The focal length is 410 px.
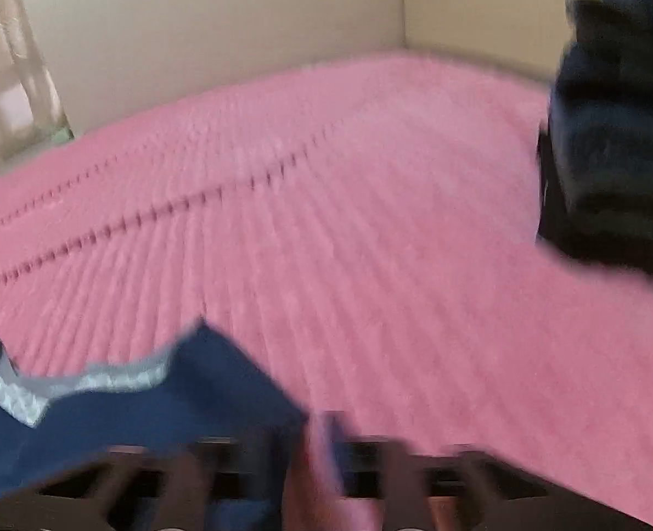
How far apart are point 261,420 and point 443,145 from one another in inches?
13.43

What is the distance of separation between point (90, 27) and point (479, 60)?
1.14m

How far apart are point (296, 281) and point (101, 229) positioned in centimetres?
25.8

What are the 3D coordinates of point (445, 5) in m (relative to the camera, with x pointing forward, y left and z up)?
(0.928, -0.336, 0.726)

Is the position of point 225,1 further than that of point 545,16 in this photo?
Yes

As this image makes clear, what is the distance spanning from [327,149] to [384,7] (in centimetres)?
105.3

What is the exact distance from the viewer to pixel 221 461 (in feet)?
0.27

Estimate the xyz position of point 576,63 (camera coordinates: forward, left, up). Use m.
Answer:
(0.207, -0.163, 0.137)

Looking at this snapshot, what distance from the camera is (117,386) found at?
0.16m

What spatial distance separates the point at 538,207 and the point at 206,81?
3.916 ft

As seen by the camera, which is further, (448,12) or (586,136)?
(448,12)

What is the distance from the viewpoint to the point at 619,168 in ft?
0.63

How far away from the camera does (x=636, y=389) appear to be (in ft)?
0.46

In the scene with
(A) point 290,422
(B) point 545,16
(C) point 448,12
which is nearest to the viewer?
(A) point 290,422

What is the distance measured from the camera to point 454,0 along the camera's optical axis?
882 millimetres

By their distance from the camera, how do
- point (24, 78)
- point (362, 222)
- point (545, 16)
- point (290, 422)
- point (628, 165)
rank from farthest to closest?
1. point (24, 78)
2. point (545, 16)
3. point (362, 222)
4. point (628, 165)
5. point (290, 422)

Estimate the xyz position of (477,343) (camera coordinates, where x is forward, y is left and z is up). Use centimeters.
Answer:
(18.5, -7.3, -3.5)

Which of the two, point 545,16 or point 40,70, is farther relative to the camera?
point 40,70

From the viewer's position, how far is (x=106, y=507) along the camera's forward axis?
0.05 m

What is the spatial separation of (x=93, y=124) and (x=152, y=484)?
1.43m

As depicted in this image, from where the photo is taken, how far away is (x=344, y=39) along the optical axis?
1201 mm

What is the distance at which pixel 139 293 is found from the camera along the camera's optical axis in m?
0.27

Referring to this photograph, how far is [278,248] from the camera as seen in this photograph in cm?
28.5
